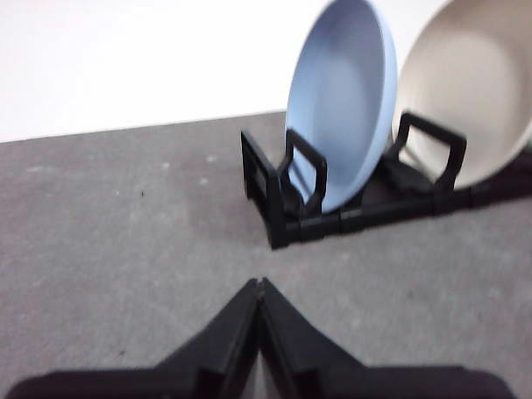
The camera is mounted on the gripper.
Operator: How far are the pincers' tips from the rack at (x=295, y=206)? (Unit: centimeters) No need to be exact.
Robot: Around 28 cm.
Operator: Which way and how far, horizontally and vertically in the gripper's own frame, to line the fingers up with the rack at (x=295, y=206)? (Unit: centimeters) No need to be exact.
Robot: Right: 4 cm and down: 6 cm.
